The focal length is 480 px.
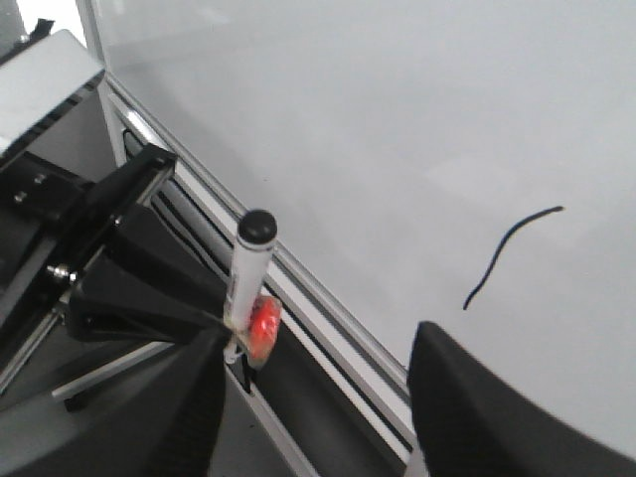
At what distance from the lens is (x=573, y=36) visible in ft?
0.607

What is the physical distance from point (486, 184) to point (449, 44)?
0.070 meters

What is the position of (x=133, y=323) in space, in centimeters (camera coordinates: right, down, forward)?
(-8.5, 4.3, 22.1)

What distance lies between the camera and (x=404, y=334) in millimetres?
354

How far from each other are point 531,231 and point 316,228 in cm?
19.9

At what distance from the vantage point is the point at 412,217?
299mm

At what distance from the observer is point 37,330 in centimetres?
20.1

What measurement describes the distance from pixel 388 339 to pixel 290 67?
0.215m

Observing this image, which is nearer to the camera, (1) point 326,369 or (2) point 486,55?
(2) point 486,55

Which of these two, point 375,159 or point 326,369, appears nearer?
point 375,159

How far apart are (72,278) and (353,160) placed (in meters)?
0.187

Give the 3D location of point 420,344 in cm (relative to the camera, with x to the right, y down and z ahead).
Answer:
(2.1, 2.5, 10.4)

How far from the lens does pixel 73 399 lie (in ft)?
4.004

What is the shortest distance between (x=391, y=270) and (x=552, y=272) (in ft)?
0.401

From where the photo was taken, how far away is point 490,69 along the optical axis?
0.218 meters

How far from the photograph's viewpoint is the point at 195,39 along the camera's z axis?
46.3 centimetres

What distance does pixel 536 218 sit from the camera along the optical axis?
22.9 cm

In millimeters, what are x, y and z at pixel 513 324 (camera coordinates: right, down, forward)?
(104, 52, 266)

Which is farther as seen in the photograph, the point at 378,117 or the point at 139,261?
the point at 378,117

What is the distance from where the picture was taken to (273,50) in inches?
14.05

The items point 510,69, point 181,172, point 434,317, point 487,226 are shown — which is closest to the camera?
point 510,69

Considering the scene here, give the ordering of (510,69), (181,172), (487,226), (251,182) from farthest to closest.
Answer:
(181,172) → (251,182) → (487,226) → (510,69)

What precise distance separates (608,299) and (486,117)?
0.318 ft
